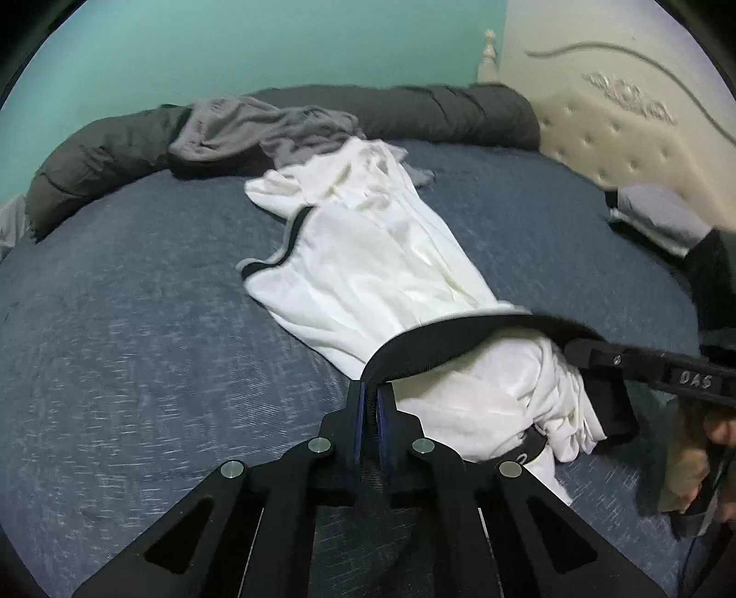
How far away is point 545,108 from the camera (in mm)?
702

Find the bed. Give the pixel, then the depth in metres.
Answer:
[138, 323], 0.198 metres

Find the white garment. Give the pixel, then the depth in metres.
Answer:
(369, 257), 0.224 metres

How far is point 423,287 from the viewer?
0.211 metres

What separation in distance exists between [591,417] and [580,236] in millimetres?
422

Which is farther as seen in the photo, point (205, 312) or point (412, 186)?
point (412, 186)

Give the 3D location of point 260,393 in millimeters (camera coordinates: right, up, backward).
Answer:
(-71, -53, -171)

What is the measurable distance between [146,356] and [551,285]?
416 mm

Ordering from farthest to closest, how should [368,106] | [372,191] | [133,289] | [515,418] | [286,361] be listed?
[368,106] > [372,191] > [133,289] > [286,361] > [515,418]

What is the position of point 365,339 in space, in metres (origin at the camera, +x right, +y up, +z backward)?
(-0.002, -0.018, -0.188)

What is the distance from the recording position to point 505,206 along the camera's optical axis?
44.1 centimetres

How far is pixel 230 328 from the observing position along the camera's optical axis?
0.206 m

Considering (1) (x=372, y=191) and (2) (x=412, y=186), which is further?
(2) (x=412, y=186)

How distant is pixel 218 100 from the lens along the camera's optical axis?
1.596 ft

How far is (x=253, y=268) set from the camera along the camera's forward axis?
9.15 inches

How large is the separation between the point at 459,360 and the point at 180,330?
8.36 inches

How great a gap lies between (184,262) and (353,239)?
195 mm

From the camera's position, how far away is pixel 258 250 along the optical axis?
11.20 inches

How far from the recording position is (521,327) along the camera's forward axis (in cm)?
15.0
